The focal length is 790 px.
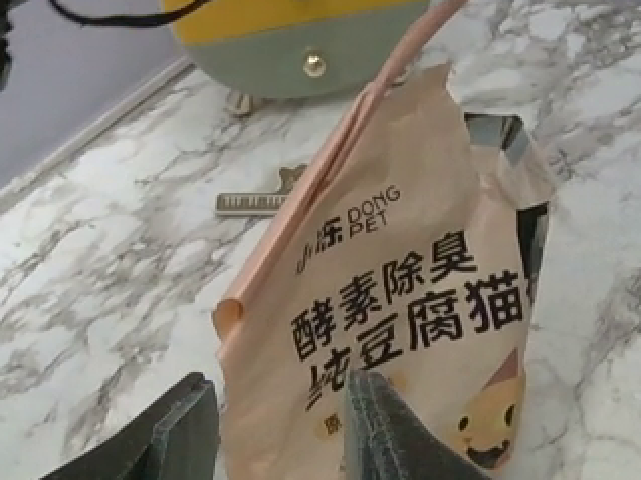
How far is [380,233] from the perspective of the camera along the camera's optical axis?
0.34 m

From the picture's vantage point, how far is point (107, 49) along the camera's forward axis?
2.603ft

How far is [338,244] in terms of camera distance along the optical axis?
330mm

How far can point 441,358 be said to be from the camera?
14.87 inches

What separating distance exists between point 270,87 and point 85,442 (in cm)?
35.7

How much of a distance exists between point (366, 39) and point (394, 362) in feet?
1.33

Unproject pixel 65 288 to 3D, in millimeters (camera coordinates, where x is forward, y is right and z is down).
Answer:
(648, -211, 40)

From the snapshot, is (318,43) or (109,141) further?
(109,141)

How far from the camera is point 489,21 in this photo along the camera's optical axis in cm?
81.2

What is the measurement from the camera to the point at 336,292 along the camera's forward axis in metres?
0.34

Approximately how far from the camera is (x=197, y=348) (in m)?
0.59

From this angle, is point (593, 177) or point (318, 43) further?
point (318, 43)

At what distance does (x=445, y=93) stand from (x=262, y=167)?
0.37 meters

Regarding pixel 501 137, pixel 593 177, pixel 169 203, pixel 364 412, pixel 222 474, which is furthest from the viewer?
pixel 169 203

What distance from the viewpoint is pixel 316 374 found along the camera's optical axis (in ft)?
1.11

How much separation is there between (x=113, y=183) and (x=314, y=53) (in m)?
0.22

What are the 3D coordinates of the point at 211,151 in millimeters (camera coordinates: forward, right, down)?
(738, -101, -81)

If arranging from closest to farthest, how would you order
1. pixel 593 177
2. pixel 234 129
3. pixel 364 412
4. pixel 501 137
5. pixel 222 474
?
pixel 364 412, pixel 501 137, pixel 222 474, pixel 593 177, pixel 234 129

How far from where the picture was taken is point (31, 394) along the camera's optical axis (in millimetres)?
580

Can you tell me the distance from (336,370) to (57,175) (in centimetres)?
49.0

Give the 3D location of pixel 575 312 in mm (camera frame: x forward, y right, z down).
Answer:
(557, 181, 52)

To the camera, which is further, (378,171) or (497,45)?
(497,45)

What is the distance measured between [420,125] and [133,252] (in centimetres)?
38.0
